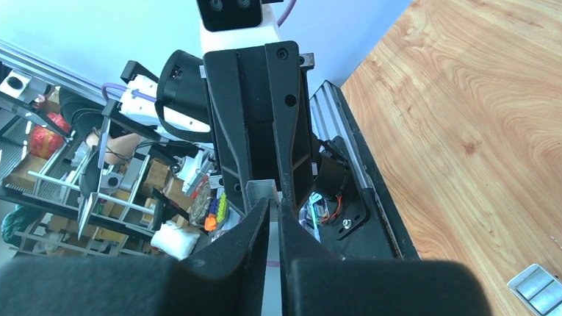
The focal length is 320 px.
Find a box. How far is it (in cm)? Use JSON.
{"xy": [20, 179], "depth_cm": 359.3}
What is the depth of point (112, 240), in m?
4.12
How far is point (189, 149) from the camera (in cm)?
146.9
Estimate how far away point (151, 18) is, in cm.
62.2
